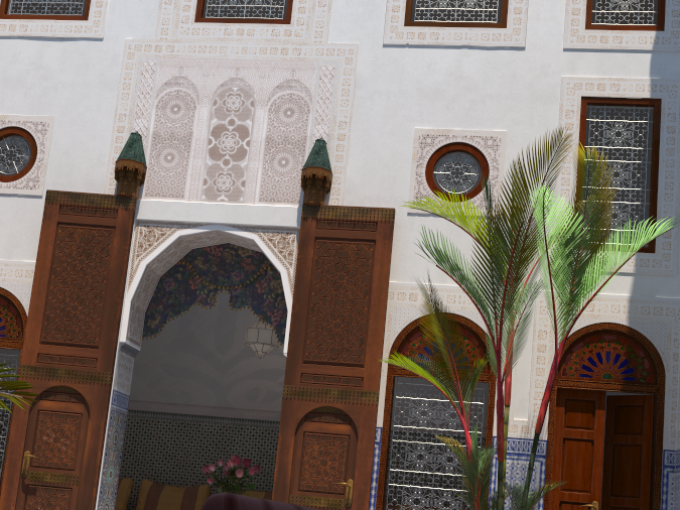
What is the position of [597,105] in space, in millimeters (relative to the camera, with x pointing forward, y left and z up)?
(5591, -1588, 909)

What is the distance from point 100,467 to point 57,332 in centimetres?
89

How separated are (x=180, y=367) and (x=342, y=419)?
3053mm

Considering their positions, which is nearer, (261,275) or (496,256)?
(496,256)

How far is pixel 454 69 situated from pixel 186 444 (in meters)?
3.95

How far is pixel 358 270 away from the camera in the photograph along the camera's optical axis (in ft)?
17.7

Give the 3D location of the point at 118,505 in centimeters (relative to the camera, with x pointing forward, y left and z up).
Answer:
(728, 188, -211)

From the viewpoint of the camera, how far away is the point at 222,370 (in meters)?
7.76

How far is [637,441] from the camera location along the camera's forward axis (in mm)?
4982

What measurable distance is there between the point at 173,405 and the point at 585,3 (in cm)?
460

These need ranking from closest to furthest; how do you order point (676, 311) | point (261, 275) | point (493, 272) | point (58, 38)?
1. point (493, 272)
2. point (676, 311)
3. point (261, 275)
4. point (58, 38)

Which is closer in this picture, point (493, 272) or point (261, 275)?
point (493, 272)

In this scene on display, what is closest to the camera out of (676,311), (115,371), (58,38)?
(676,311)

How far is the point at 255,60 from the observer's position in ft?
19.5

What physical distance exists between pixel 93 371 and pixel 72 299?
48 cm

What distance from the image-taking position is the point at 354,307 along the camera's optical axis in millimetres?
5314

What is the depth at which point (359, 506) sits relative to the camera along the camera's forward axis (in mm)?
4949

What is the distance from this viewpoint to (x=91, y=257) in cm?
563

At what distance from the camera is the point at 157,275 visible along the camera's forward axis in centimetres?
584

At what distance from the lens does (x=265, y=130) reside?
19.0 feet

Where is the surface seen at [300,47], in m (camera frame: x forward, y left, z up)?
(5.94, 0.25, 1.32)

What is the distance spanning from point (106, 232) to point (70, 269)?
0.33 m

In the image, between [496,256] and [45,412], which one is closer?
[496,256]
